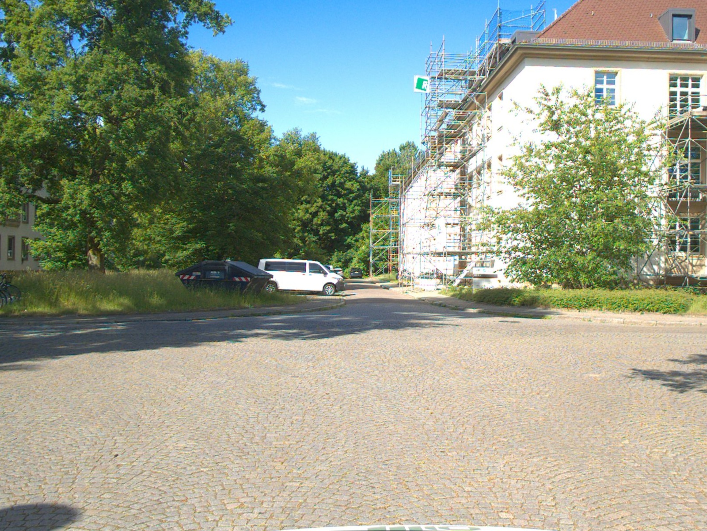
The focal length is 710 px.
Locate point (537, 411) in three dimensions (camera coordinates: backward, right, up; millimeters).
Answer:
(-7781, 2028, -1527)

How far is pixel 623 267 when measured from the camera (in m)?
28.9

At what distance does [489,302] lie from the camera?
3065cm

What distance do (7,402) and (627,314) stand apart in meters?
21.3

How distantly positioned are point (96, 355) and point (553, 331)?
10978 millimetres

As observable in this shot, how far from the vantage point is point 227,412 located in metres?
7.70

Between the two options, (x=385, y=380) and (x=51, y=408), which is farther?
(x=385, y=380)

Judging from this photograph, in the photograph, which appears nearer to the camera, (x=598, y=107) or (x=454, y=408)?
(x=454, y=408)

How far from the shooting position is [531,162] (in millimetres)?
35589

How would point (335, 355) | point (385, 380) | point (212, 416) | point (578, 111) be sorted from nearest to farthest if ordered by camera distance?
1. point (212, 416)
2. point (385, 380)
3. point (335, 355)
4. point (578, 111)

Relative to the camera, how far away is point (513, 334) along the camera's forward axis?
55.7ft

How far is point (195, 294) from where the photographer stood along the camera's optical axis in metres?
26.6

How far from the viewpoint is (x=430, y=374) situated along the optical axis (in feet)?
34.5

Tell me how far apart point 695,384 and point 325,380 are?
17.3ft

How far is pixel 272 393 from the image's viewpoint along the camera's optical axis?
8843mm

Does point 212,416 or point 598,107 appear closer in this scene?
point 212,416

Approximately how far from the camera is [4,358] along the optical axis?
12477 millimetres

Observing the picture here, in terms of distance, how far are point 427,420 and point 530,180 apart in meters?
26.6

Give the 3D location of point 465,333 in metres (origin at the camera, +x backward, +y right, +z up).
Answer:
(-17.12, 2.70, -1.57)

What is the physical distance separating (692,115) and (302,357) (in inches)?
1076

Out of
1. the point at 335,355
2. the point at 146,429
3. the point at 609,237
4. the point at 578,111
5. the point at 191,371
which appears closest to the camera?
the point at 146,429

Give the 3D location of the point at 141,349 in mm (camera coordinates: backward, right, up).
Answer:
(-13506, -3940, -1494)

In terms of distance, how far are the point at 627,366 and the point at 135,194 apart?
3502 cm
